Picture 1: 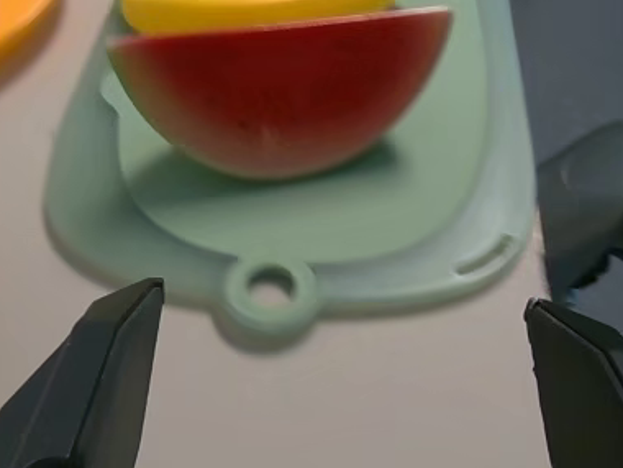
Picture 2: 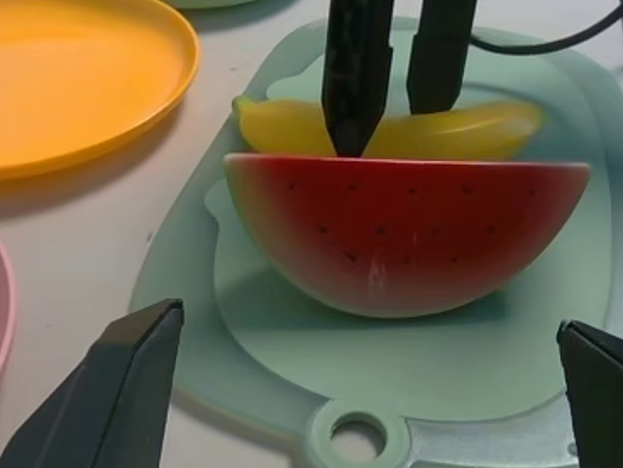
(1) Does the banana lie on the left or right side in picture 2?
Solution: right
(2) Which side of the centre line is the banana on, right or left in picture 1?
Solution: left
